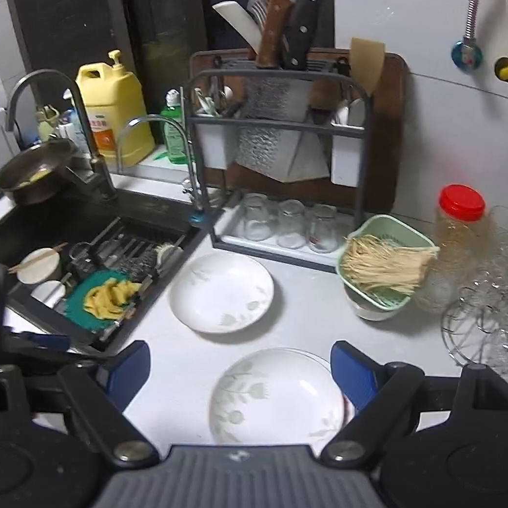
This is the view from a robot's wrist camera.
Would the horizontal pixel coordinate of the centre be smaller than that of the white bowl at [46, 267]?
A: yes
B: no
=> B: no
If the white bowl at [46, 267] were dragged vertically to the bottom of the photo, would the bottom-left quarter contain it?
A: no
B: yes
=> B: yes
